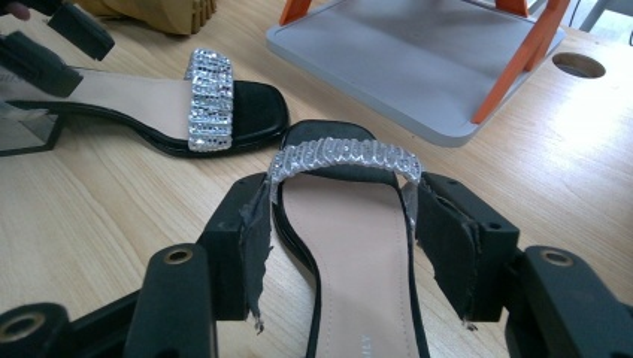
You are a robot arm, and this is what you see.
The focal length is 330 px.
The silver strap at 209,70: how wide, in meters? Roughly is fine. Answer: 0.03 meters
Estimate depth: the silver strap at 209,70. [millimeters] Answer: Around 247 millimeters.
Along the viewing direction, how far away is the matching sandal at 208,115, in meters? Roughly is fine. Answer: 0.23 meters, roughly.
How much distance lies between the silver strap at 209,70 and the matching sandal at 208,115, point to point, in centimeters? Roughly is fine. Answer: ~4 centimeters
